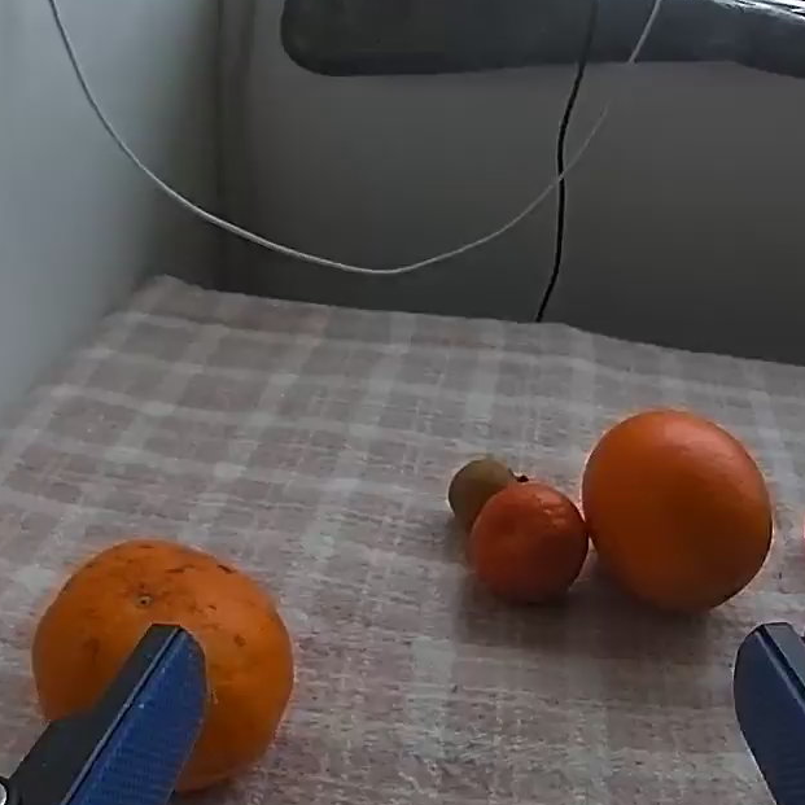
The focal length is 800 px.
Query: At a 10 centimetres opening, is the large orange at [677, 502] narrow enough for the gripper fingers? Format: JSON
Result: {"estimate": true}
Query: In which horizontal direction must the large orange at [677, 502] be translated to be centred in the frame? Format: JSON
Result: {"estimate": "left"}
